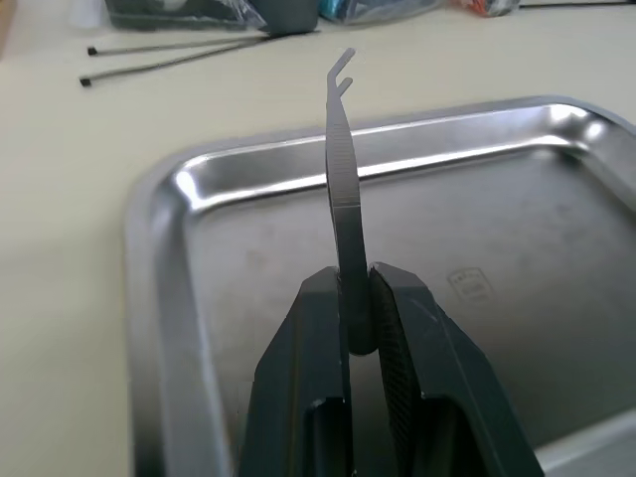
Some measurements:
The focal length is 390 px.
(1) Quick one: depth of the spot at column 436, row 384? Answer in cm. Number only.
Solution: 6.0
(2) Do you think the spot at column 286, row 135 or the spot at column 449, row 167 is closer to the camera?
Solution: spot at column 286, row 135
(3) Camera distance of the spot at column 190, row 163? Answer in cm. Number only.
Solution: 20.7
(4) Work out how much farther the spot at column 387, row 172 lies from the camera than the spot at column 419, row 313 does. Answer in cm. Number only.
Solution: 17.8
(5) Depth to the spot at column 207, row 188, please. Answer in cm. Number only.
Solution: 21.4
